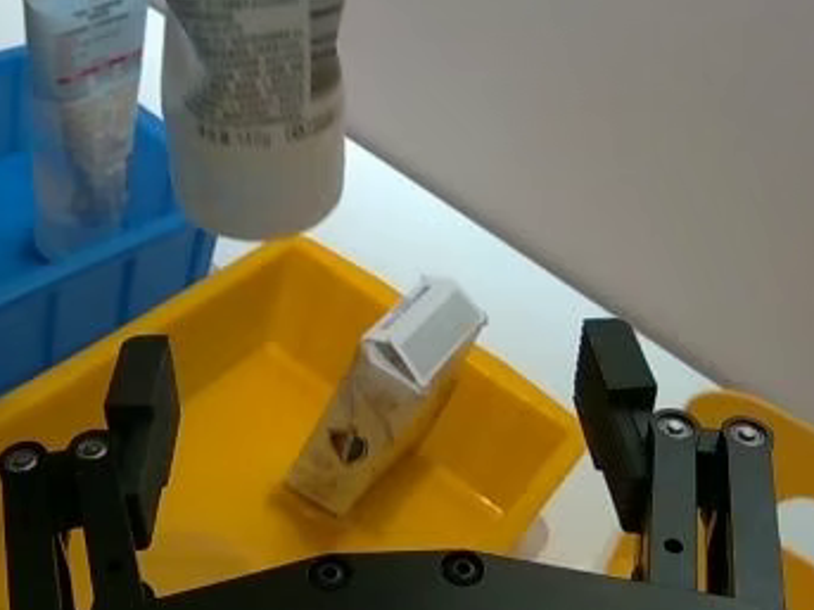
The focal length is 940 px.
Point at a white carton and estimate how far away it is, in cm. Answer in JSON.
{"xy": [392, 395], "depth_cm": 37.3}
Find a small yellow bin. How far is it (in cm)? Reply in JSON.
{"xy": [266, 335], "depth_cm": 50.4}
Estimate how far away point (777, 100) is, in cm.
51.6
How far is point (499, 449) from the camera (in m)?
0.444
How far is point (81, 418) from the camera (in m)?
0.386
